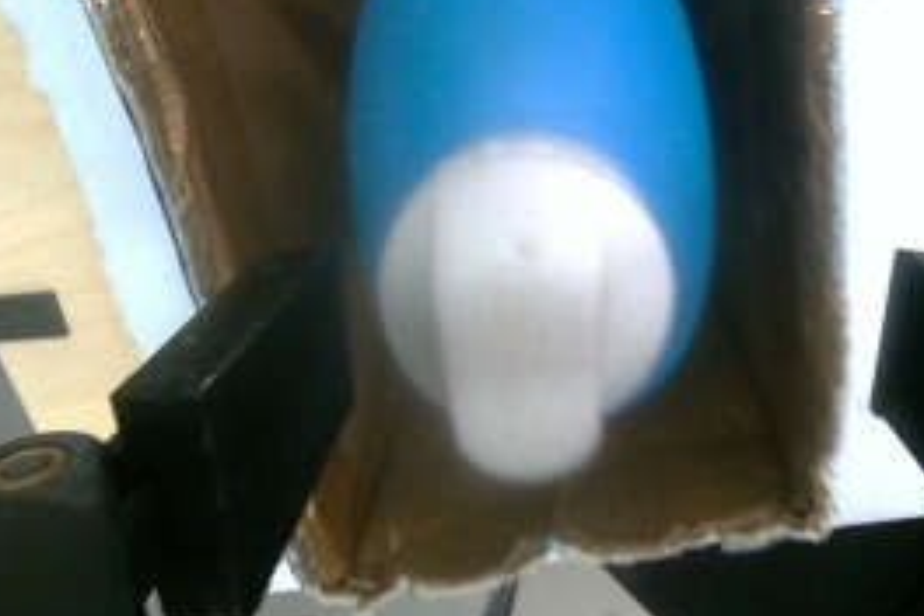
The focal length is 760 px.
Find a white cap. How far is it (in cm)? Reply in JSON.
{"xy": [526, 267], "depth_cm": 7.6}
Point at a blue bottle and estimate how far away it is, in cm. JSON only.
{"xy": [530, 155], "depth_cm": 7.9}
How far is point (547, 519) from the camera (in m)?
0.141
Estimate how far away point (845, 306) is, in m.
0.099
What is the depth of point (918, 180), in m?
0.271
